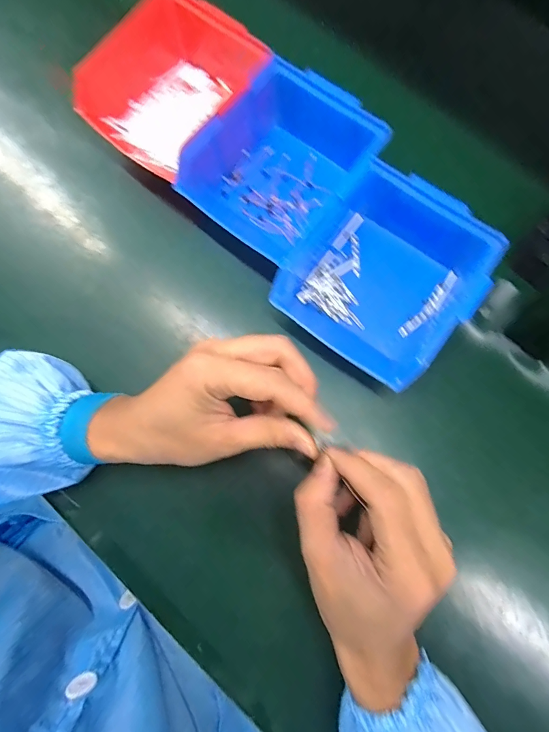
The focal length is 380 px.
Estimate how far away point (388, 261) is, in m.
0.274
